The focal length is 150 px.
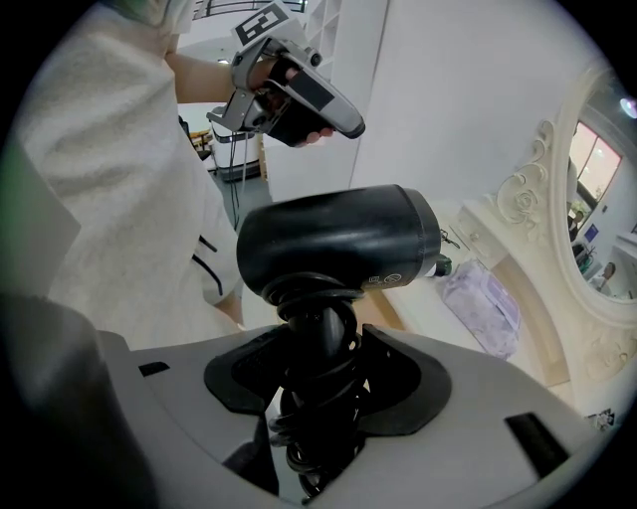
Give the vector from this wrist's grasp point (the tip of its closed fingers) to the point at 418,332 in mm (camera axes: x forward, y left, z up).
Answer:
(74, -147, -60)

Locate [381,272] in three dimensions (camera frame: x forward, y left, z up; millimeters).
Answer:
(92, -38, -12)

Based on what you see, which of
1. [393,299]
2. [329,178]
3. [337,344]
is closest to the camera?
[337,344]

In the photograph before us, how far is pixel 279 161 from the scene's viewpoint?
0.867 m

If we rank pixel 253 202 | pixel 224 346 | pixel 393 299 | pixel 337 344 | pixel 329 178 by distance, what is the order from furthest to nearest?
pixel 253 202 → pixel 329 178 → pixel 393 299 → pixel 337 344 → pixel 224 346

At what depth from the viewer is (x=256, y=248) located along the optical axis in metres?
0.088

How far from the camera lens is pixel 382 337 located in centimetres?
8.3

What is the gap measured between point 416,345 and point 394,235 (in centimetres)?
6.5

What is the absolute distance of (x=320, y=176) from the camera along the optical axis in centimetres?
100.5

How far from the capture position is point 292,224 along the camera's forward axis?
0.088 meters

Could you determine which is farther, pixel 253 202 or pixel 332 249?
pixel 253 202

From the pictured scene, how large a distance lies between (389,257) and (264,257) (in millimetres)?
77

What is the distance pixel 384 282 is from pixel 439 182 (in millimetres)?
642

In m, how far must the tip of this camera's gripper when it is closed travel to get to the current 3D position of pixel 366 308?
0.272

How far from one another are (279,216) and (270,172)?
102.9cm

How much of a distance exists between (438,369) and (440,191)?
0.671 meters

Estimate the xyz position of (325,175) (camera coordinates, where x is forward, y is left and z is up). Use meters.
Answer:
(1.004, -0.032, 0.565)

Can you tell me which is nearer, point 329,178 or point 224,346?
point 224,346

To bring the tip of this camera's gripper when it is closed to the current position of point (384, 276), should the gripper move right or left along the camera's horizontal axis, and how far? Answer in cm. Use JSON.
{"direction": "right", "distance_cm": 4.8}

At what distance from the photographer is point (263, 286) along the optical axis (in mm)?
95

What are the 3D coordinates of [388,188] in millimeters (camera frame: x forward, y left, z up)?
(93, -46, 45)

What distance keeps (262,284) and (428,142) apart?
2.552 ft

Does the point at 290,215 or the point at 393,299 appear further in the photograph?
the point at 393,299

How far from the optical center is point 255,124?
13.8cm

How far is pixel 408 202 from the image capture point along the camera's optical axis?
0.087 m

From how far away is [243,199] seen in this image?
1.702 meters

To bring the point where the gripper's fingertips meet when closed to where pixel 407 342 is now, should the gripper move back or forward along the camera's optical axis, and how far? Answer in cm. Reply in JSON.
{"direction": "back", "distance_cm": 3.4}
